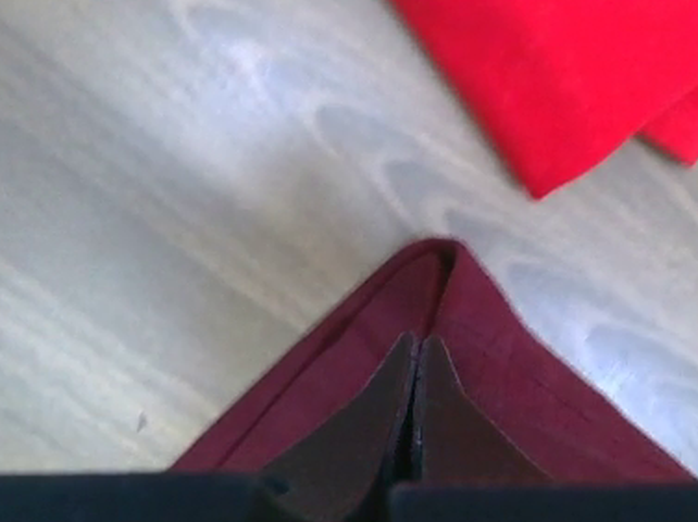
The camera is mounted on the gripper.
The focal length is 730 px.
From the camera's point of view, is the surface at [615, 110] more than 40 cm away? no
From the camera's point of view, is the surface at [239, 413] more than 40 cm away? no
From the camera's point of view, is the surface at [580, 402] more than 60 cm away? no
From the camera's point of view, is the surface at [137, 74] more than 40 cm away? no
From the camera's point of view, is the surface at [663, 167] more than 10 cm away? yes
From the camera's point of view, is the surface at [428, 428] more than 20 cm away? no
